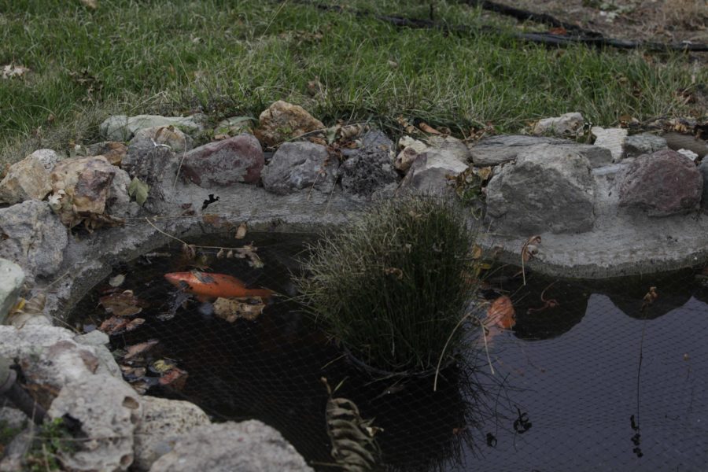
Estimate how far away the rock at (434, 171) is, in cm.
435.5
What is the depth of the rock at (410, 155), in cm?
457.4
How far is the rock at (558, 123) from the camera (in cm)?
494.1
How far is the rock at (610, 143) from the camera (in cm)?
479.7
